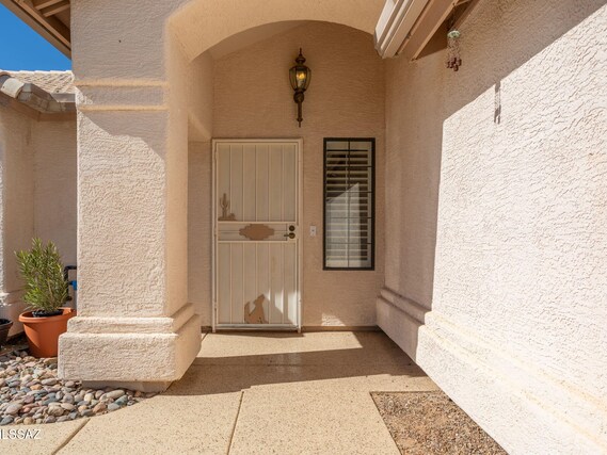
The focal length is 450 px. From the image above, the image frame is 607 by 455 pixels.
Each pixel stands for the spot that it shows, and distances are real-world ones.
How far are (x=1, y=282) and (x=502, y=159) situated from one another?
212 inches

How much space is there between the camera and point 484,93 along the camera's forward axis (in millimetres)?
3101

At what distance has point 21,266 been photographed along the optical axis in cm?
462

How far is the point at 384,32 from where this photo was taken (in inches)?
149

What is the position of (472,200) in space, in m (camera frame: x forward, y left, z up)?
(3.29, -1.22, 0.19)

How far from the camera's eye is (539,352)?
2.45 metres

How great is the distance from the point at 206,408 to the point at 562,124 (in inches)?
122

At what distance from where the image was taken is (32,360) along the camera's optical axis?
14.7 feet

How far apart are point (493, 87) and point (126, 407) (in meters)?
3.56

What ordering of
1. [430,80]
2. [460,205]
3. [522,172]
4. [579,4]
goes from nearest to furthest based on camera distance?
[579,4] → [522,172] → [460,205] → [430,80]

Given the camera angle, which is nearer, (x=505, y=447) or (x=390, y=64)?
(x=505, y=447)

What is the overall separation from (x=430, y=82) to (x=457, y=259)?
172cm

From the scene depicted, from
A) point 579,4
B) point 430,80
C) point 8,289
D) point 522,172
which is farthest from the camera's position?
point 8,289

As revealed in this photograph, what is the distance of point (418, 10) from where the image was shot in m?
3.15

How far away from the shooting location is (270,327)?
595cm

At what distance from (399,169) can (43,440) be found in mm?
4227

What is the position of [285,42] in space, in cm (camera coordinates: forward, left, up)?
(599, 25, 249)

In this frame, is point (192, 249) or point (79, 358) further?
point (192, 249)

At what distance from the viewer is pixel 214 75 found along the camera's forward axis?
595 cm

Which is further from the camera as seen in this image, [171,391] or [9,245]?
[9,245]

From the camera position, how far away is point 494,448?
9.54 feet

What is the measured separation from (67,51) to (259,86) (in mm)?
2320

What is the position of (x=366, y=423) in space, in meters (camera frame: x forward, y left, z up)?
(3.27, -0.46, -1.43)
